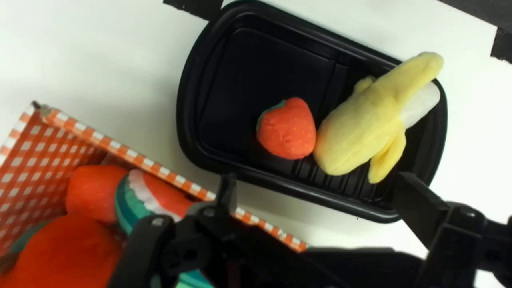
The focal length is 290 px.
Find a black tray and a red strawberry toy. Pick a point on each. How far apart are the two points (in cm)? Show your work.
Black tray: pixel (239, 72), depth ≈ 27.7 cm
Red strawberry toy: pixel (288, 130), depth ≈ 23.9 cm
Gap across the image ≈ 7.1 cm
Depth gap = 27.7 - 23.9 = 3.8 cm
Straight-line distance = √(gap across the image² + depth gap²) = √(7.1² + 3.8²) = 8.1 cm
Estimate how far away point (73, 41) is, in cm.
25.4
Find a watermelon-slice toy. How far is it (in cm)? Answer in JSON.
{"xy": [153, 192], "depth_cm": 18.8}
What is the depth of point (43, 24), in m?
0.250
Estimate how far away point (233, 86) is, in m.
0.277
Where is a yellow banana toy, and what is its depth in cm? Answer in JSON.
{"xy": [360, 124], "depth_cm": 23.9}
